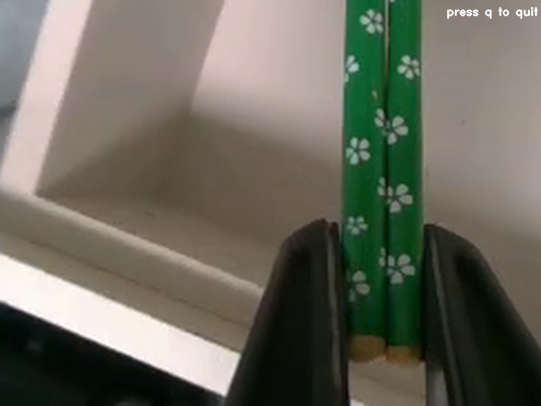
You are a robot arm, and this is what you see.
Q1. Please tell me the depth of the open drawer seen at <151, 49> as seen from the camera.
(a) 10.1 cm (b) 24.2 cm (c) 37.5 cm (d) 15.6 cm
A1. (c) 37.5 cm

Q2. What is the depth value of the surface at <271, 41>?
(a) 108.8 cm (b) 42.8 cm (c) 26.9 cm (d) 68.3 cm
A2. (b) 42.8 cm

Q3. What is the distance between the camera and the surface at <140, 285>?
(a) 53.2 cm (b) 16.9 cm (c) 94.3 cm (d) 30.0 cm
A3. (d) 30.0 cm

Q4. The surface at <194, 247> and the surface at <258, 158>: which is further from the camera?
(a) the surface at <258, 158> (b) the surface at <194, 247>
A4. (a) the surface at <258, 158>

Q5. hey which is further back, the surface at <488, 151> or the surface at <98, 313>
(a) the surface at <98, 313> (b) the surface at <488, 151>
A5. (b) the surface at <488, 151>

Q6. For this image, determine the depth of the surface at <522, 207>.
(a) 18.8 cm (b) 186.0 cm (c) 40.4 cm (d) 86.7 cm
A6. (c) 40.4 cm

